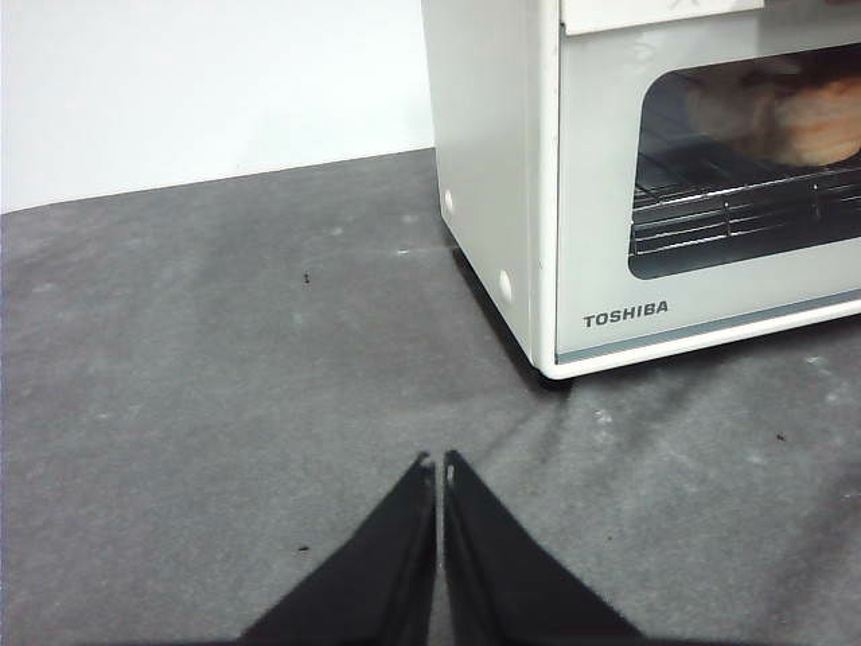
aim check on the TOSHIBA logo, tolerance 4.5 cm
Answer: No.
7 cm forward along the gripper axis — would that still leave it short of the TOSHIBA logo?
Answer: Yes.
